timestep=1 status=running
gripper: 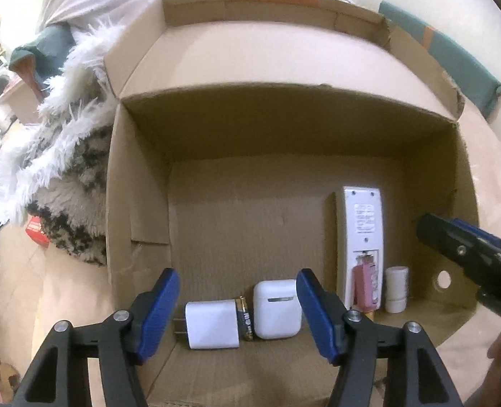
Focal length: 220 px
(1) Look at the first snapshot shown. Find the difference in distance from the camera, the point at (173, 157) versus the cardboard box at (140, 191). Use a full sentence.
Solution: How much farther the point at (173, 157) is than the cardboard box at (140, 191) from the camera: 5.9cm.
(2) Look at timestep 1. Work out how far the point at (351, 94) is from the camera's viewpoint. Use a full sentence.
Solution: The point at (351, 94) has a depth from the camera of 11.7cm.
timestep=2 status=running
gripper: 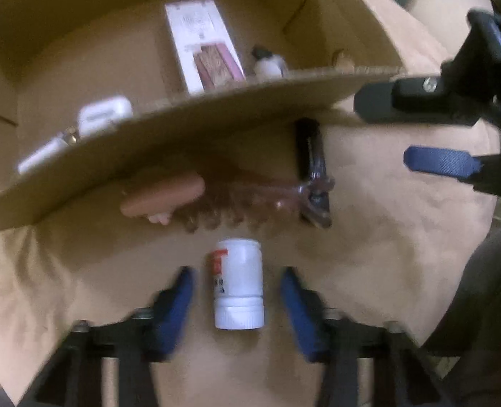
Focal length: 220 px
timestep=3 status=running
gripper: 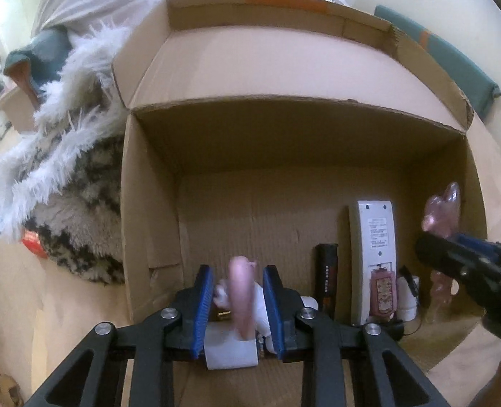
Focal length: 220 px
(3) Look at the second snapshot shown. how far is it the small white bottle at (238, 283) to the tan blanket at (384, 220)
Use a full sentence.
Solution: Going straight from the small white bottle at (238, 283) to the tan blanket at (384, 220) covers 12.2cm.
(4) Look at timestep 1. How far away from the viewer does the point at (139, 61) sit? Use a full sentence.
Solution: Along the camera's viewing axis, the point at (139, 61) is 12.7cm out.
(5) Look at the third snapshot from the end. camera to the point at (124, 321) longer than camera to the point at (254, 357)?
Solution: no
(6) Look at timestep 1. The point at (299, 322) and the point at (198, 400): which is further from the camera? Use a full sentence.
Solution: Comparing the point at (198, 400) and the point at (299, 322), the more distant object is the point at (299, 322).
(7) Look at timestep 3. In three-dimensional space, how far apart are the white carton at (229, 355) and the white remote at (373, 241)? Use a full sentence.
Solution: Going straight from the white carton at (229, 355) to the white remote at (373, 241) covers 15.5cm.
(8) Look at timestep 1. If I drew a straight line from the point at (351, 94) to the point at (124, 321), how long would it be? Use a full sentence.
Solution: The estimated distance from the point at (124, 321) to the point at (351, 94) is 16.5cm.
